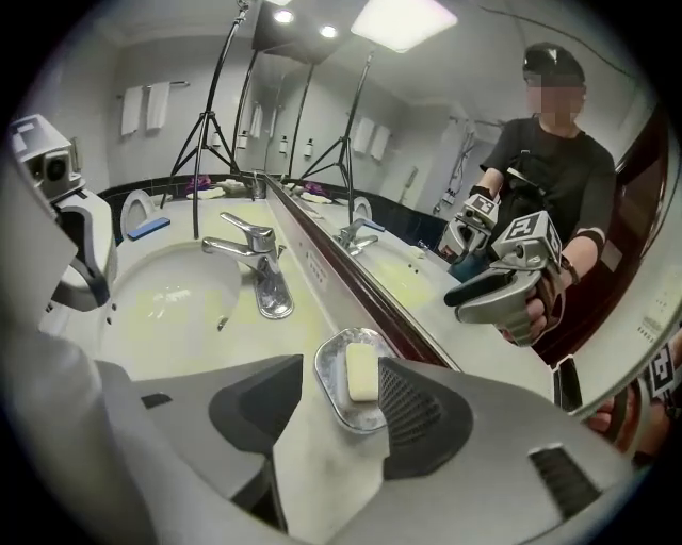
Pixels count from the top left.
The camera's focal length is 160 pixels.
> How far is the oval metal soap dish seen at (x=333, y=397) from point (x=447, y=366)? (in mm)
108 mm
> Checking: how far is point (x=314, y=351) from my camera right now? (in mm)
243 mm
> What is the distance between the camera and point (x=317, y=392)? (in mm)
193 mm
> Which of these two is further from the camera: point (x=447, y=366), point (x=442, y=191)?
Point (x=442, y=191)
